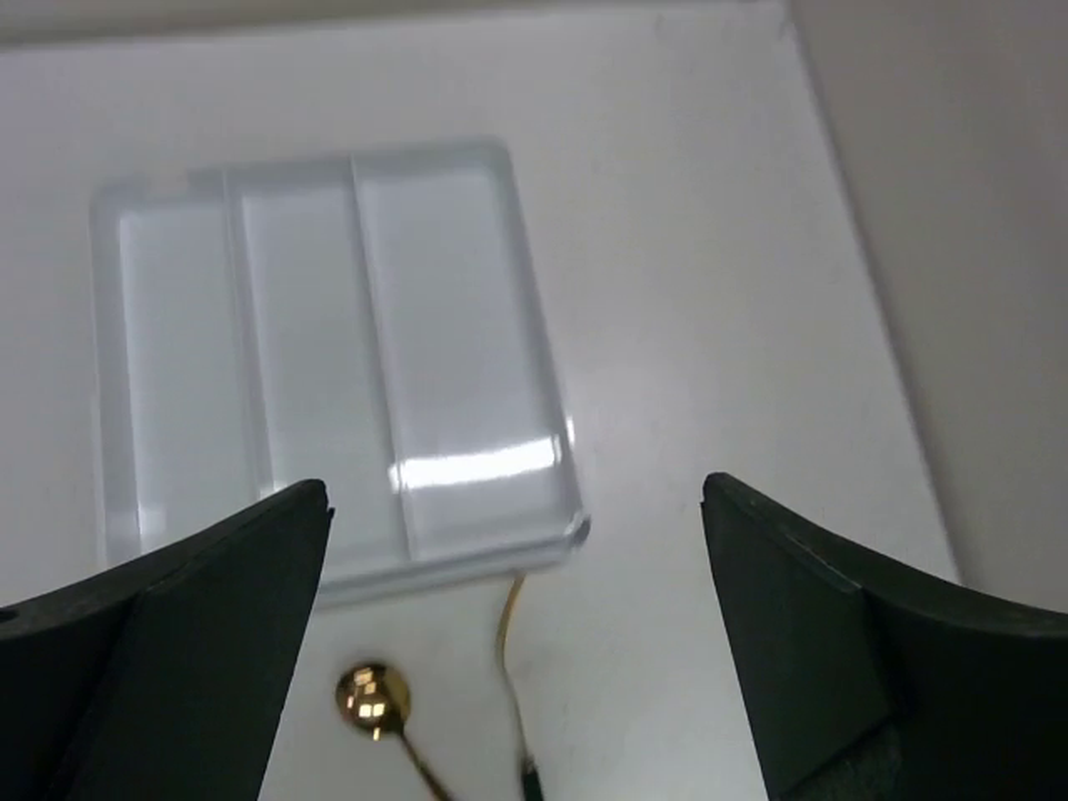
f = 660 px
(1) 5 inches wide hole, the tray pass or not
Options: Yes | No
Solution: No
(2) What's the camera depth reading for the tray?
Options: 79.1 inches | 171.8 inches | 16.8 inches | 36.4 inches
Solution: 16.8 inches
